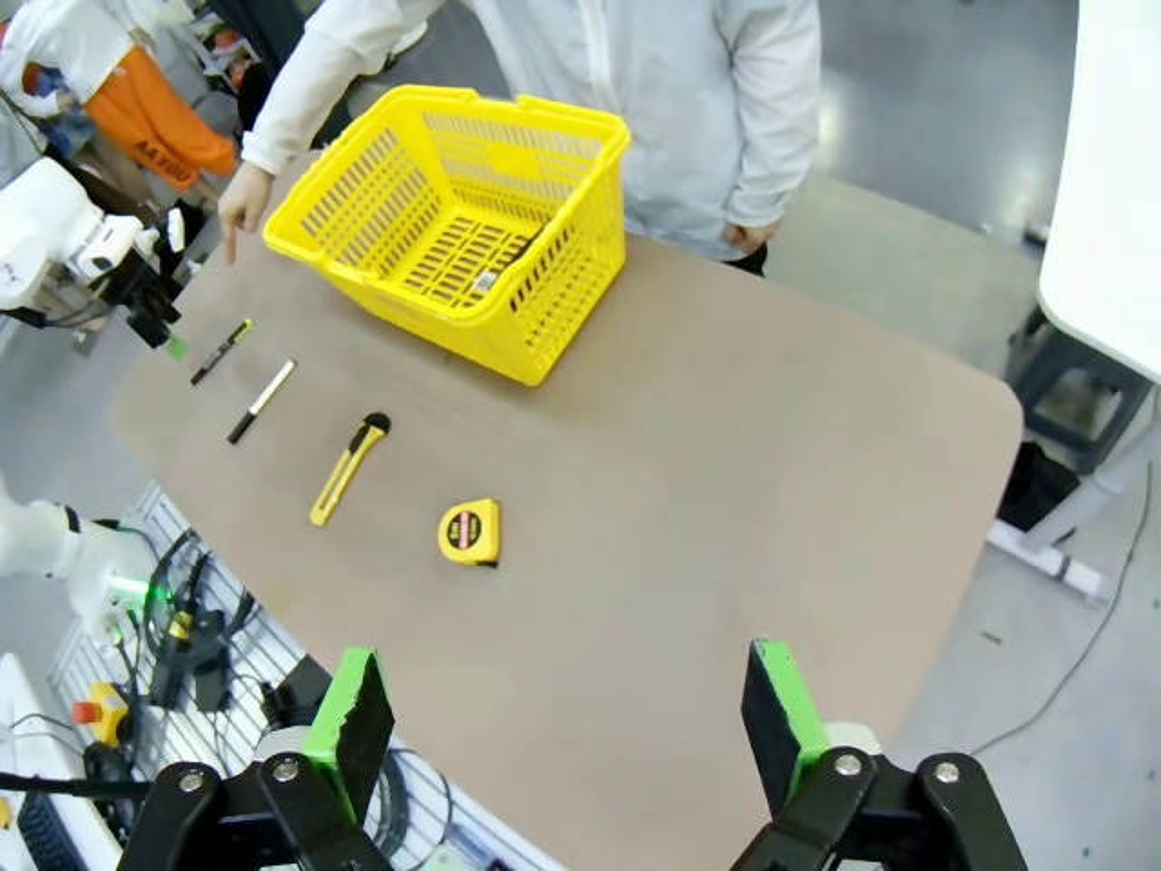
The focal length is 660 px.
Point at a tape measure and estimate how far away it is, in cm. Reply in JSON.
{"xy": [468, 527], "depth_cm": 62.5}
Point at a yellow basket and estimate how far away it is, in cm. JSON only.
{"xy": [461, 213], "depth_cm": 82.8}
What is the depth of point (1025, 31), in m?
1.939
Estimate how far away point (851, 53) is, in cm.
206.7
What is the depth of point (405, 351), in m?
0.768
